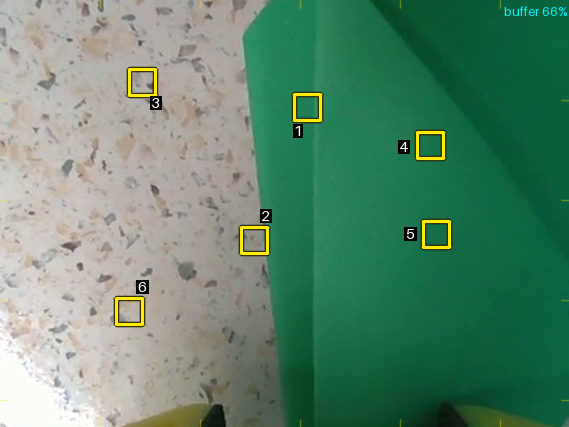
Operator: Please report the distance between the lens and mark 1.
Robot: 10.3 cm
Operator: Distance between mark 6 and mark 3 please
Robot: 4.5 cm
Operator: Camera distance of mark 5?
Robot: 9.5 cm
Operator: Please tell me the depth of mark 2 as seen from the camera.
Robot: 11.2 cm
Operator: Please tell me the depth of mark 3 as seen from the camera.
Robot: 11.3 cm
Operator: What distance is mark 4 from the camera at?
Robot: 9.4 cm
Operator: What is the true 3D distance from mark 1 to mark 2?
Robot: 2.9 cm
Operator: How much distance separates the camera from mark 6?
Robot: 11.1 cm
